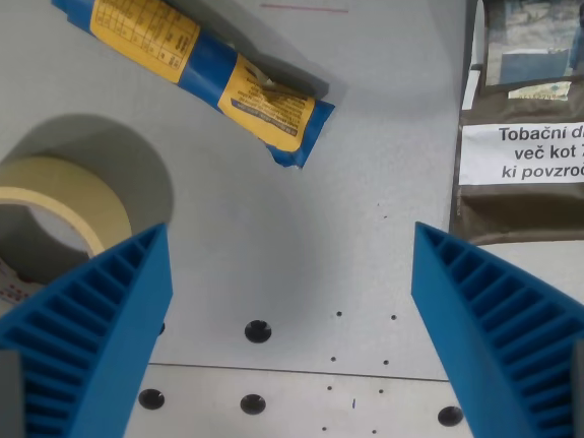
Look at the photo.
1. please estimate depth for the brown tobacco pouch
13.5 in.
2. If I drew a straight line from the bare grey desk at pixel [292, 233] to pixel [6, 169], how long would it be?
6.5 in.
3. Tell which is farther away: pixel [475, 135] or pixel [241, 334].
Pixel [241, 334].
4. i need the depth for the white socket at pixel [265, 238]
Not in the image.
